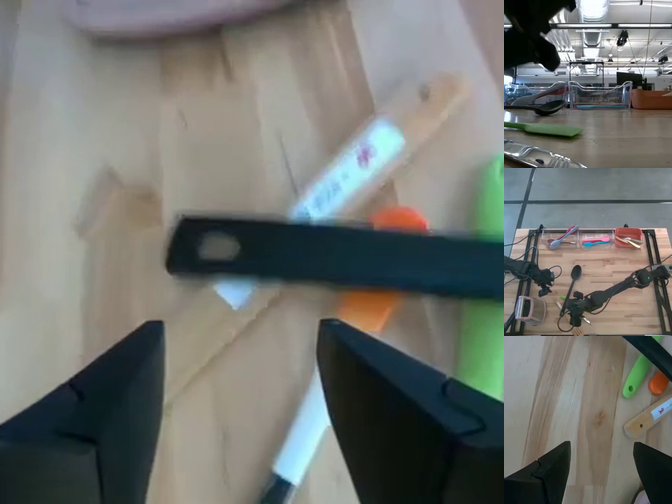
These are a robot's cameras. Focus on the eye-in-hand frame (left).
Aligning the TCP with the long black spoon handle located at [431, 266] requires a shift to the right.
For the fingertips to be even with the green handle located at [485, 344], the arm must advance 3.6cm.
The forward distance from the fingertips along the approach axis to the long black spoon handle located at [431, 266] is 3.9cm.
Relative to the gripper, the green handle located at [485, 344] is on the right.
